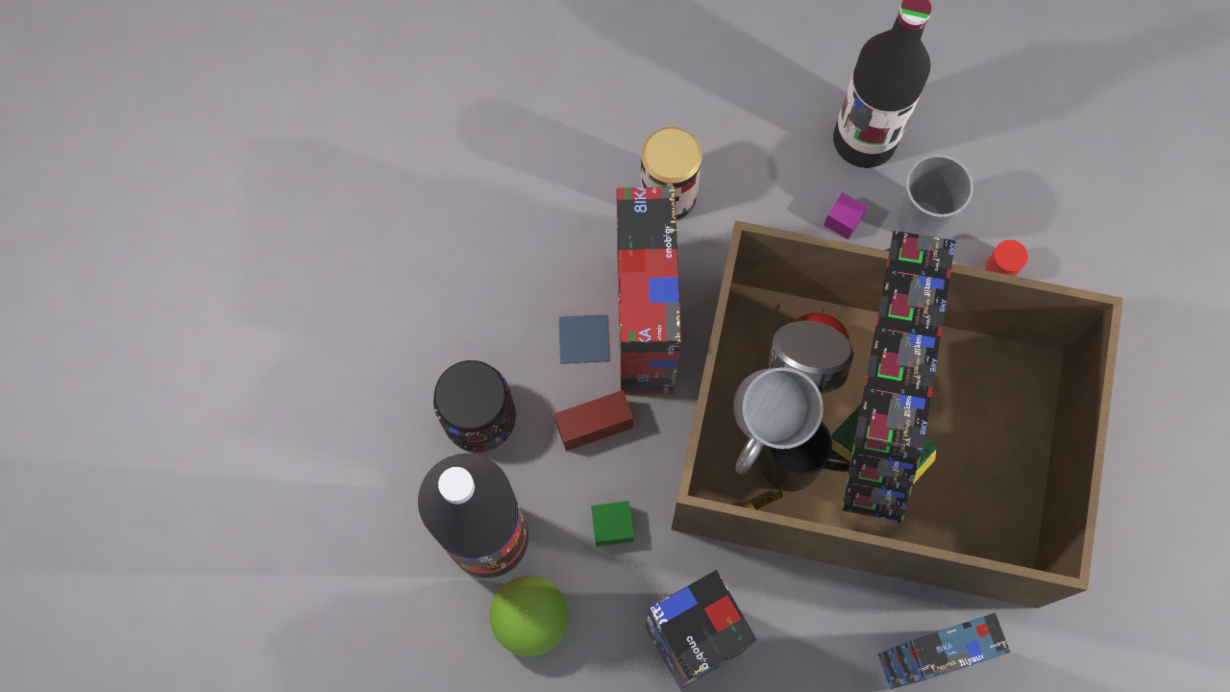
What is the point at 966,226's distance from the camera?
163.1 centimetres

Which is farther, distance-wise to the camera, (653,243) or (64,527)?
(64,527)

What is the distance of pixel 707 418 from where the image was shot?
1565 millimetres

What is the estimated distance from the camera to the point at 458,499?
4.035 feet

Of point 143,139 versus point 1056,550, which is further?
point 143,139

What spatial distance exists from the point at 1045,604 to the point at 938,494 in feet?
0.522

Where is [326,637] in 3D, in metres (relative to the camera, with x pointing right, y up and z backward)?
(-0.308, -0.311, -1.503)

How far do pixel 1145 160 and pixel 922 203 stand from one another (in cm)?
27.2

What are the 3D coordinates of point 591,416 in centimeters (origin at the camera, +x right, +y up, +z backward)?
(-2.5, -7.6, -152.0)

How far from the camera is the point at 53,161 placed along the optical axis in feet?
5.444

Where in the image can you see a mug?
(775, 411)

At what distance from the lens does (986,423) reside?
5.125 feet

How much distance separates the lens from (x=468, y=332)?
5.243ft

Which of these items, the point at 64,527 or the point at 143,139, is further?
the point at 143,139

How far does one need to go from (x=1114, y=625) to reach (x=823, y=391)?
1.337ft

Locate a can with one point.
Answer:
(673,165)

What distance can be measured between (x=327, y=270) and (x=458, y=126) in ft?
0.761

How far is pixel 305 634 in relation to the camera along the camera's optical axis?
4.935ft

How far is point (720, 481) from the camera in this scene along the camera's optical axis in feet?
5.071
